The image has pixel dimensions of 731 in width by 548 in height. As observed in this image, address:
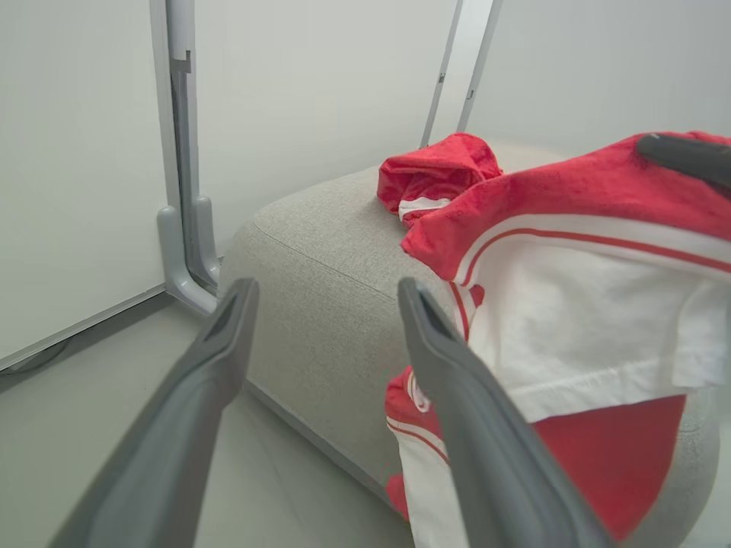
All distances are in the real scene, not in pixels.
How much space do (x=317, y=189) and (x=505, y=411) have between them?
525 millimetres

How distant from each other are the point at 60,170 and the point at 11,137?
0.07 metres

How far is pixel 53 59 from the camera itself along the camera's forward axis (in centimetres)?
42.6

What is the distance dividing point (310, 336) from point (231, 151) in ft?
1.65

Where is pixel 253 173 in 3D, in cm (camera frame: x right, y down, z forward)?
(-25.1, -22.7, 81.7)

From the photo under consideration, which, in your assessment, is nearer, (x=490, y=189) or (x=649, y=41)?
(x=490, y=189)

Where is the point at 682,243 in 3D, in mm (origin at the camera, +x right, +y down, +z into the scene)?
(132, -13, 159)

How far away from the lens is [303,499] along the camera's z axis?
520mm

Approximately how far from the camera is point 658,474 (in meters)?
0.21

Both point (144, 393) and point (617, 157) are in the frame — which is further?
point (144, 393)

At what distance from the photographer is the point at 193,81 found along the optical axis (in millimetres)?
600

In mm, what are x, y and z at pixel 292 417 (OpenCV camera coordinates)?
(-104, 205, 530)

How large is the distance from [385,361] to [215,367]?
307 millimetres

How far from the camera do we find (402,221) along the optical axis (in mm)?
430

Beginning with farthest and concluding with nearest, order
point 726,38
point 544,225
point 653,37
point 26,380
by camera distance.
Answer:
point 653,37, point 726,38, point 26,380, point 544,225

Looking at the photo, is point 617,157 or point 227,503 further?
point 227,503

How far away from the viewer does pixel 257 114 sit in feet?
2.46

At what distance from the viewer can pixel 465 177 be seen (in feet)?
1.30

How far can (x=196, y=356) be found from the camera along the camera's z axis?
7.7 centimetres

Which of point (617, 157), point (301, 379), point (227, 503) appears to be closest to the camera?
point (617, 157)

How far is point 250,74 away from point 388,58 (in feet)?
1.69

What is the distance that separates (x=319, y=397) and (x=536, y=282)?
0.31 metres

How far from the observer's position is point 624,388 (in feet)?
0.63
